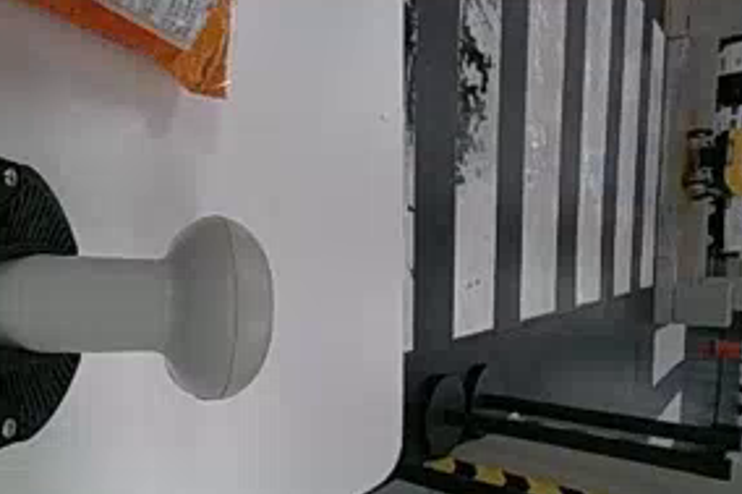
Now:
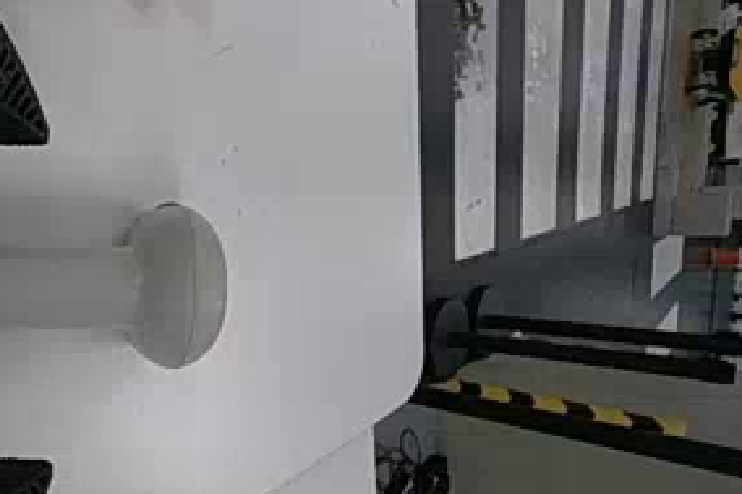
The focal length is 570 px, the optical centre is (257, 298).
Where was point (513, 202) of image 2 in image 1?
[512, 283]
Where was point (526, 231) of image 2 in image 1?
[525, 312]
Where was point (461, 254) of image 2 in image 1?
[459, 332]
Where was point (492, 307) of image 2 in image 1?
[491, 386]
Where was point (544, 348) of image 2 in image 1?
[541, 432]
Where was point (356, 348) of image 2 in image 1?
[336, 428]
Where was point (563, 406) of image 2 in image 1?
[558, 493]
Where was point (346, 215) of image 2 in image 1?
[331, 303]
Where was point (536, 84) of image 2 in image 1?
[535, 173]
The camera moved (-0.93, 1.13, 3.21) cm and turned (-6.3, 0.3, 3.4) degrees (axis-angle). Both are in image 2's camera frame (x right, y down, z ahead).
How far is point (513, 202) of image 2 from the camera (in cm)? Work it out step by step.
Same point in image 1: (512, 283)
Lens distortion: small
Without the rotation = (512, 283) rotated by (6.3, -0.3, -3.4) degrees = (508, 205)
Parallax in x = 508 - 513 = -5 px, too small to triangulate
Depth by eye ~ 264.7 cm
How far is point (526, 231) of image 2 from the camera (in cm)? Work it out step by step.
Same point in image 1: (525, 312)
Lens distortion: small
Without the rotation = (525, 312) rotated by (6.3, -0.3, -3.4) degrees = (521, 233)
Parallax in x = 521 - 526 = -5 px, too small to triangulate
Depth by eye ~ 279.7 cm
